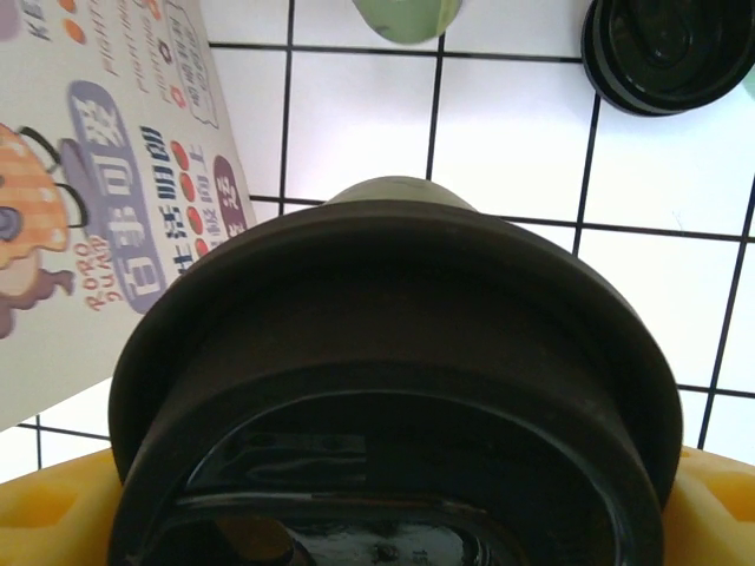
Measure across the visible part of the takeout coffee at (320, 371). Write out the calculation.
Actual span ≈ 8.4 cm
Opposite edges: (116, 371), (670, 371)
Span in the image = 670 - 116 = 554 px
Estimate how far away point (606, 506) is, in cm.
6.1
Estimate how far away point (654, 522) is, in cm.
6.1
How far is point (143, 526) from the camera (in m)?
0.06
